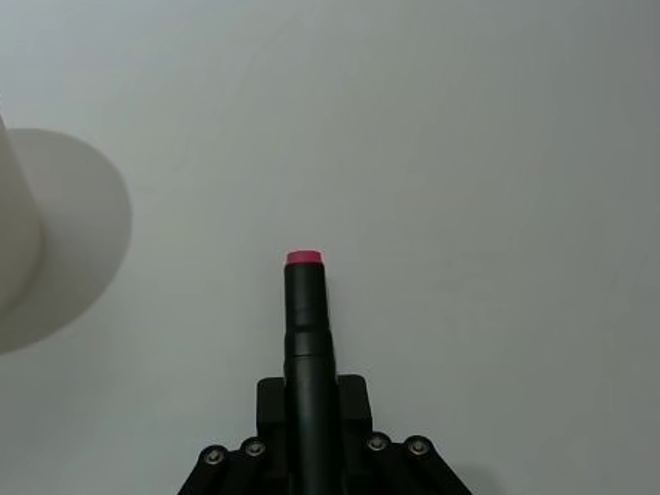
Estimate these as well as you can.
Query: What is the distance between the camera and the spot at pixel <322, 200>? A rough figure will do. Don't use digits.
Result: Twenty-three centimetres
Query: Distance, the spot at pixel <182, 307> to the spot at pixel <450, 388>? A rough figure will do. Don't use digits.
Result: Ten centimetres
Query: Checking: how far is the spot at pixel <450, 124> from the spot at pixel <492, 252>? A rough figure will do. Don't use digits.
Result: Six centimetres
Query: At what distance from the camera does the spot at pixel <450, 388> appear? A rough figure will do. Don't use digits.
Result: Twenty centimetres
